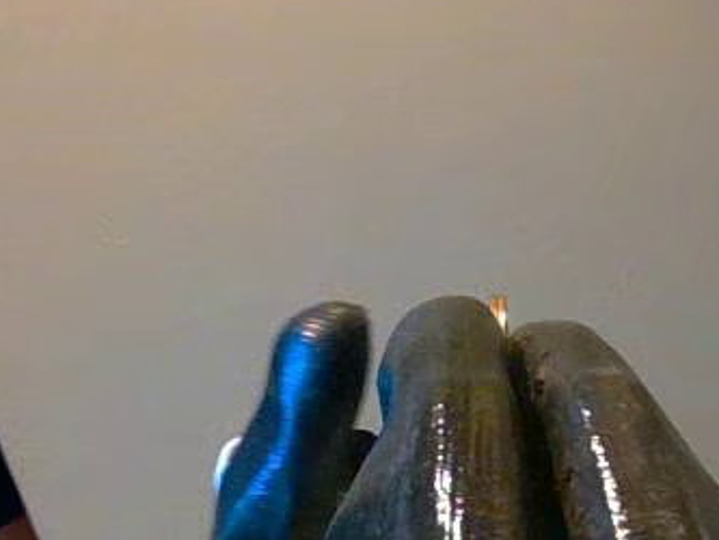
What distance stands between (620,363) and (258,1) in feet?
2.619

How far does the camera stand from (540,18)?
852mm

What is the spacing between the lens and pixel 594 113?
0.829 m

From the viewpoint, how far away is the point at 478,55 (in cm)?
83.1

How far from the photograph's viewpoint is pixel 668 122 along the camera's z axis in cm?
83.9

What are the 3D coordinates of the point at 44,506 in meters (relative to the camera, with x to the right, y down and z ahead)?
(-0.244, 0.184, 0.693)

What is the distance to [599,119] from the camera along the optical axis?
0.827 metres

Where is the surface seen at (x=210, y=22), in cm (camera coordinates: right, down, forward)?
(-13.3, -22.4, 81.4)

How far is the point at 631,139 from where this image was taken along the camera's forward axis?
82.6cm

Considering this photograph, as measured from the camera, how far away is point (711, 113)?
0.852 m

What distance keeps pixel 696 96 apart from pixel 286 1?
41.3 centimetres

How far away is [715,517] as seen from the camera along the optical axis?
2.41 inches

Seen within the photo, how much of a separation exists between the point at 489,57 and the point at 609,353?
788 mm

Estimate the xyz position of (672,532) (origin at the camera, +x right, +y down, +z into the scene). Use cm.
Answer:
(2.2, 1.8, 5.8)

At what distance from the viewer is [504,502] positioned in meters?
0.062
